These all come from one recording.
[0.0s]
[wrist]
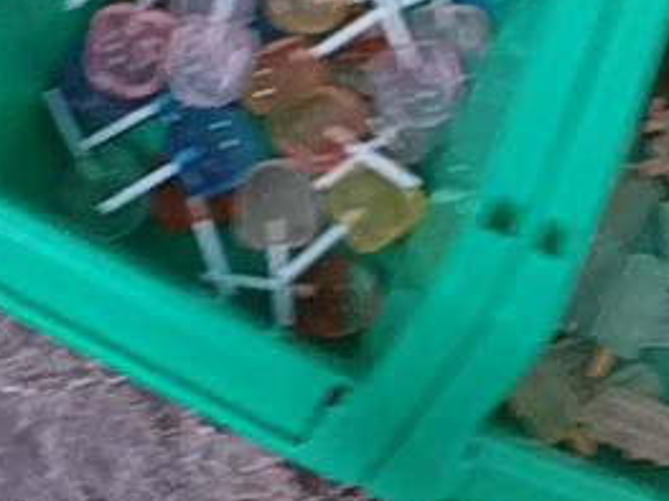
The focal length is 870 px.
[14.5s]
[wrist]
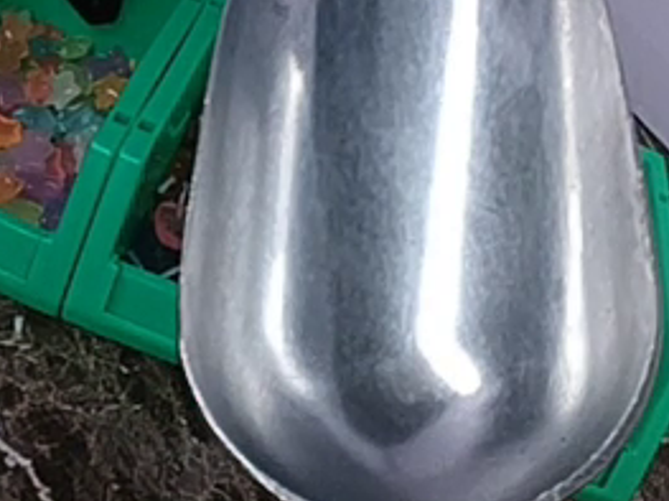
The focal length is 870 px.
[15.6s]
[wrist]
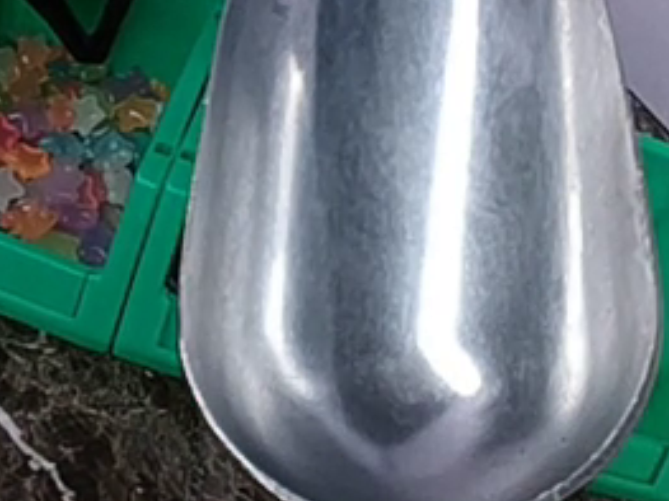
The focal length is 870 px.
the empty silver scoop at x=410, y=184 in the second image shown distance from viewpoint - 109 millimetres.
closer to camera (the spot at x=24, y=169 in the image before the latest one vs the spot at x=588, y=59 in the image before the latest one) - The spot at x=588, y=59 in the image before the latest one.
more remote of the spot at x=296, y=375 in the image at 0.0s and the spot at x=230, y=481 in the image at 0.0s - The spot at x=230, y=481 in the image at 0.0s.
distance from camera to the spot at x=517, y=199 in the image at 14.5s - 107 millimetres.
